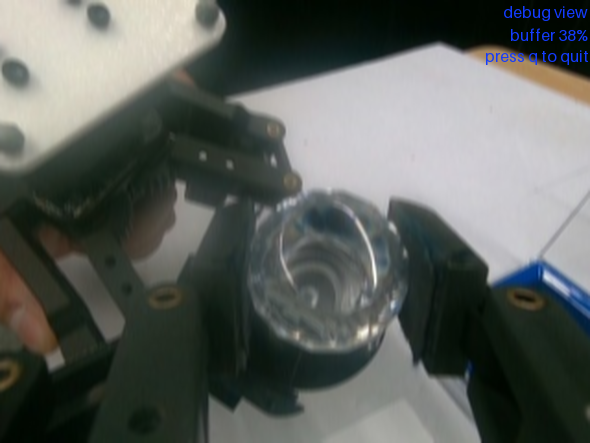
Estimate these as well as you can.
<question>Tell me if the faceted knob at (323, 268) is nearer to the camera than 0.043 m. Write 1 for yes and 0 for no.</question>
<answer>0</answer>
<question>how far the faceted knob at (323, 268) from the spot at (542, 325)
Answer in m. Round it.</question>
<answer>~0.04 m</answer>
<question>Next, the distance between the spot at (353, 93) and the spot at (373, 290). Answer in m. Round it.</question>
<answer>~0.38 m</answer>
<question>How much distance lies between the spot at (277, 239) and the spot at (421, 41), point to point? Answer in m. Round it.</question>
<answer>~1.26 m</answer>
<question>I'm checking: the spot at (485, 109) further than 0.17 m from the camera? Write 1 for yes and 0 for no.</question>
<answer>1</answer>
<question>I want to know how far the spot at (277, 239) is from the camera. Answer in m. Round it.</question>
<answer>~0.09 m</answer>
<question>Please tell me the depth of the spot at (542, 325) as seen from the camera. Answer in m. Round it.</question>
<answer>~0.06 m</answer>
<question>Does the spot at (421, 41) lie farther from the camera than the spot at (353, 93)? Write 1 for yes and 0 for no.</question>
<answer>1</answer>
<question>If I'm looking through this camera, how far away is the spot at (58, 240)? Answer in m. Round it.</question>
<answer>~0.15 m</answer>
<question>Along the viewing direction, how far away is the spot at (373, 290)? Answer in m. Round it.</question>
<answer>~0.09 m</answer>
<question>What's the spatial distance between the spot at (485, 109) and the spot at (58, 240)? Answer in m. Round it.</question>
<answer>~0.39 m</answer>
